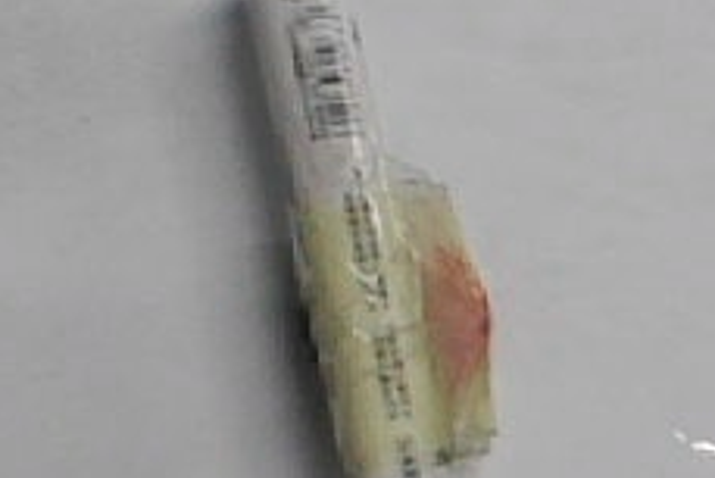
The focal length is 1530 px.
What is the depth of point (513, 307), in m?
0.264
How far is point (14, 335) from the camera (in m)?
0.250
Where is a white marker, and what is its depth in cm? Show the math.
Location: (354, 254)
Edge pixels: (305, 291), (421, 264)
Size in pixels = sqrt((421 - 305)**2 + (291 - 264)**2) = 119 px
True size ~ 1.8 cm
Depth = focal length * true size / size in pixels = 1530 * 1.8 / 119 = 23.1 cm
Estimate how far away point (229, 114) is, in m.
0.259
